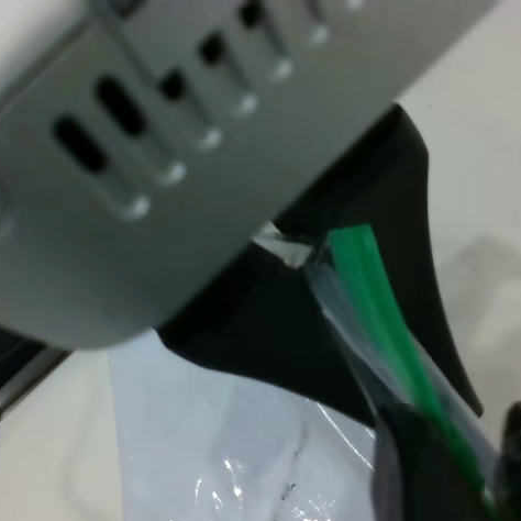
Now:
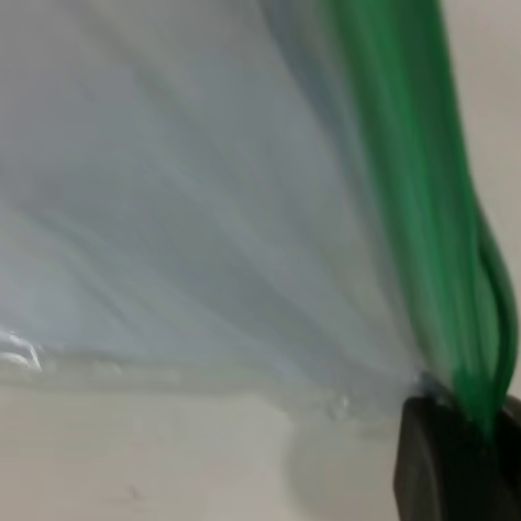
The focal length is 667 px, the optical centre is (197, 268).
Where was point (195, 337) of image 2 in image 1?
out of view
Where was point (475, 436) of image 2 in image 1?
on the gripper
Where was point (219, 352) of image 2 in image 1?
out of view
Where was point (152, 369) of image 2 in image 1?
out of view
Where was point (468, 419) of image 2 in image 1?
on the gripper
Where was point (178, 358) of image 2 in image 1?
out of view
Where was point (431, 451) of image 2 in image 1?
on the gripper
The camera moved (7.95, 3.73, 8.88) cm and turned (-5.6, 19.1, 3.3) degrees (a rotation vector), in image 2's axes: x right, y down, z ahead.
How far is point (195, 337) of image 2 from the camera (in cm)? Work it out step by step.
In image 1: out of view, so can't triangulate
Depth by eye ≈ 19.8 cm
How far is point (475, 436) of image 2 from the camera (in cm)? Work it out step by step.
In image 1: it moves with the camera, so can't triangulate
Depth by eye ≈ 10.9 cm
